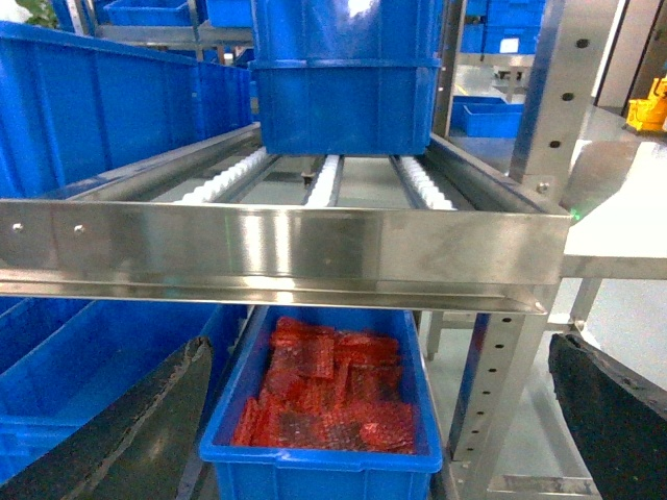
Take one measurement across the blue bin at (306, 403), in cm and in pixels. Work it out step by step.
Actual span ≈ 34.6 cm
Endpoints: (219, 403), (430, 403)
Apparent span = 430 − 219 = 211 px
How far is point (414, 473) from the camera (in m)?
0.596
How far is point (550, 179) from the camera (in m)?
0.469
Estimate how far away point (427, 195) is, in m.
0.532
